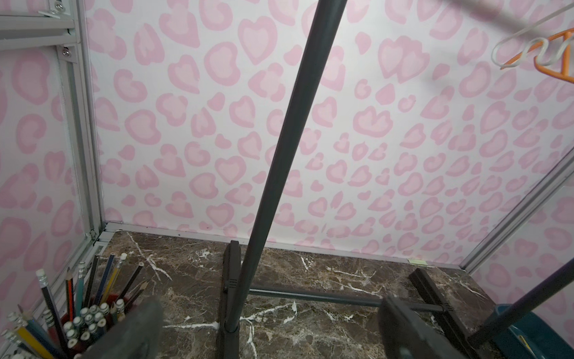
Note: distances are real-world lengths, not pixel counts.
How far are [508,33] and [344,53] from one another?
349 millimetres

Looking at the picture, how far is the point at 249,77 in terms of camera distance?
17.63 inches

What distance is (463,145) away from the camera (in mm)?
630

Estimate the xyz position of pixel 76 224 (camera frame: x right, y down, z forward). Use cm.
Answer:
(-46.9, 9.3, 47.4)

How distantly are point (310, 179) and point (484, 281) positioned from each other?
0.755 m

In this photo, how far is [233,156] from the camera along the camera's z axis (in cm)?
52.4

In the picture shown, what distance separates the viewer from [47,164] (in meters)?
0.363

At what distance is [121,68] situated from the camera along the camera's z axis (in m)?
0.392

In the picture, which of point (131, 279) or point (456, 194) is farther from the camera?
point (456, 194)

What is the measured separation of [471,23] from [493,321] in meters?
0.584

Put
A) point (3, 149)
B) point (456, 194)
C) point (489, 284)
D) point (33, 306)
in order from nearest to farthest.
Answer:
1. point (3, 149)
2. point (33, 306)
3. point (456, 194)
4. point (489, 284)

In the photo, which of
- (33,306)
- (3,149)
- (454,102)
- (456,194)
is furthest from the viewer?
(456,194)

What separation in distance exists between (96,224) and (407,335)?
0.657 m

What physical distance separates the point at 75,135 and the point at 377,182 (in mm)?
692

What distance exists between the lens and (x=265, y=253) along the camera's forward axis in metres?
0.613

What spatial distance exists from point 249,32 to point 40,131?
379mm

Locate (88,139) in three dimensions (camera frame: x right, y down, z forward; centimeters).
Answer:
(-39.0, -7.4, 41.8)

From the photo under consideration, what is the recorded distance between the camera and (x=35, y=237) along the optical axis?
1.191ft

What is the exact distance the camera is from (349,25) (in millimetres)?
442

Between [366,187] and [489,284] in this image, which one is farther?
[489,284]

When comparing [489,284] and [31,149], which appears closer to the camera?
[31,149]

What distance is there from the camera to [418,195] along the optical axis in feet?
2.271

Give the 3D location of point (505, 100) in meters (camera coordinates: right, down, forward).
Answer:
(0.517, -0.177, 0.585)
